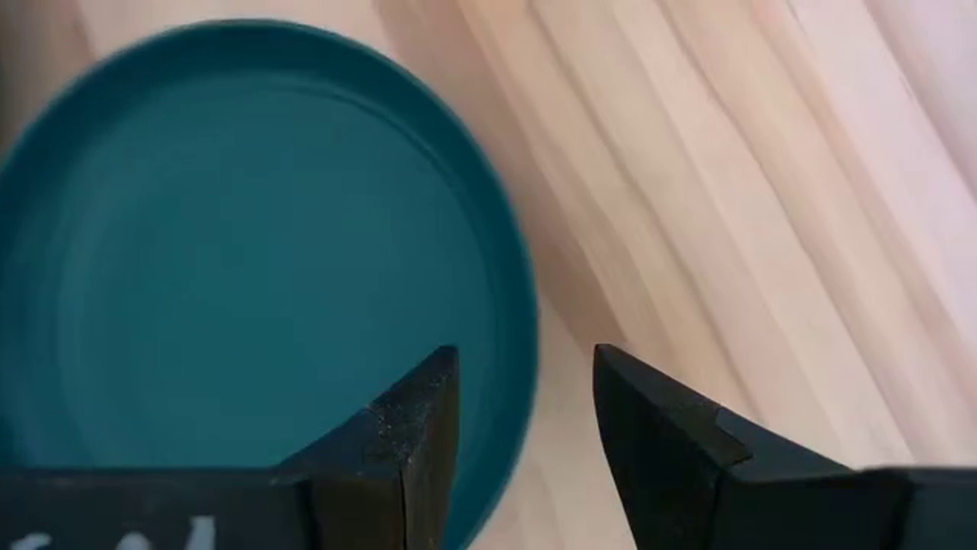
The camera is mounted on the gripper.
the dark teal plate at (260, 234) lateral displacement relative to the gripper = 9.5 centimetres to the left
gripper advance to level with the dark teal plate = 8.5 centimetres
